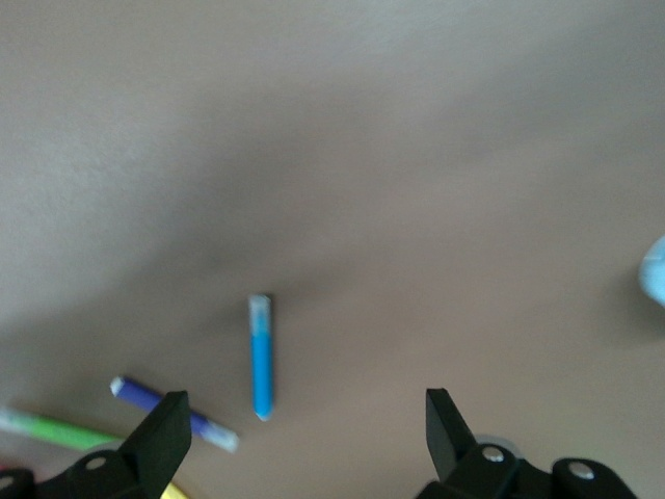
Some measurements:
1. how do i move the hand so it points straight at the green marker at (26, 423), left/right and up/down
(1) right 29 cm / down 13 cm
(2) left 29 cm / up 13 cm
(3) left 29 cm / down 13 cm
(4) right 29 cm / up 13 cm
(3)
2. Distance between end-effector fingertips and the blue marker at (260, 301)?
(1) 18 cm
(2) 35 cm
(1)
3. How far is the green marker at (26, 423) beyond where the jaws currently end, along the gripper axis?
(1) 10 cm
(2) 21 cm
(2)
